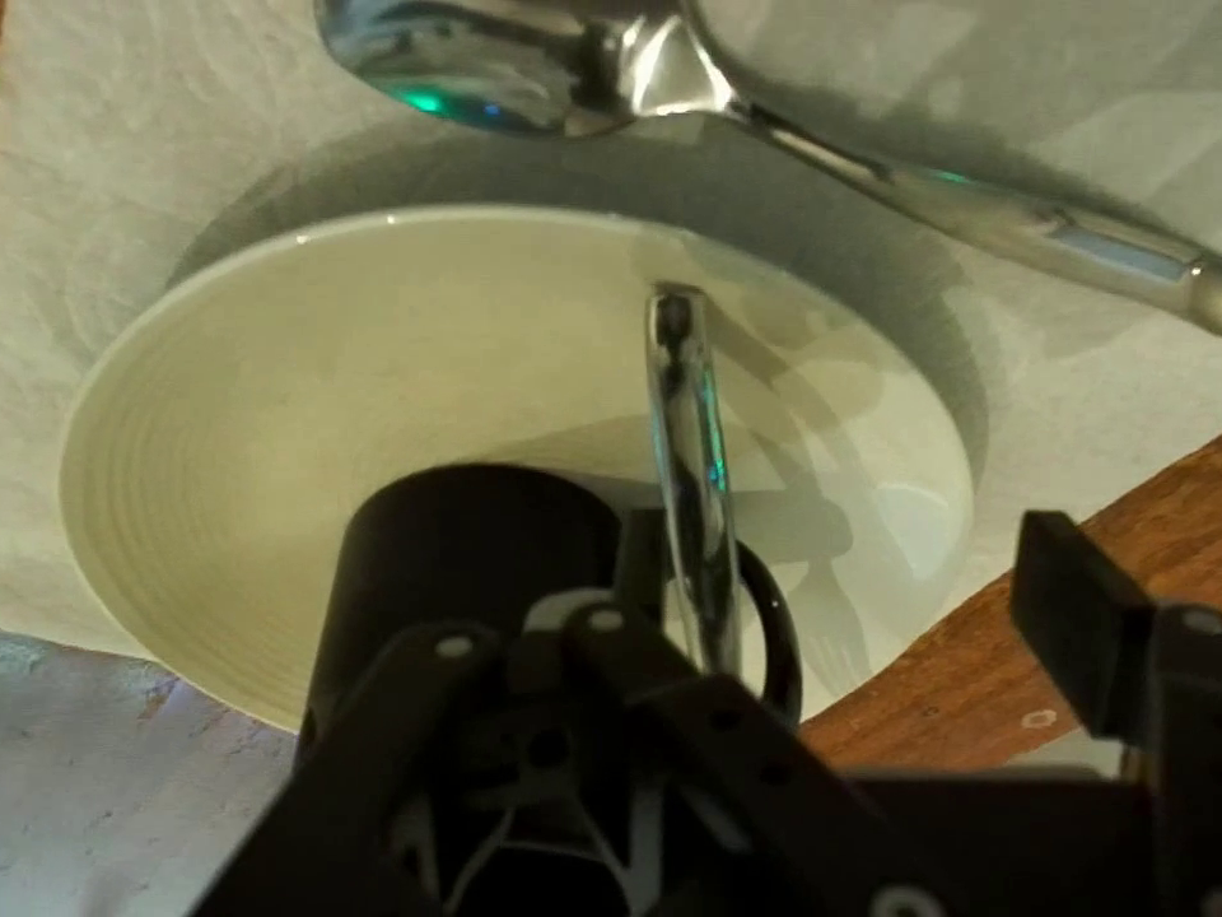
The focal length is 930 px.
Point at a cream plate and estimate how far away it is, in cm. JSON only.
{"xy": [400, 341], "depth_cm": 20.0}
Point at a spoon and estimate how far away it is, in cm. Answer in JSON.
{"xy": [553, 68], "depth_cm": 14.8}
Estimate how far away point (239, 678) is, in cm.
27.0
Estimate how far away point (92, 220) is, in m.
0.19
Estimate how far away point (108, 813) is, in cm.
39.4
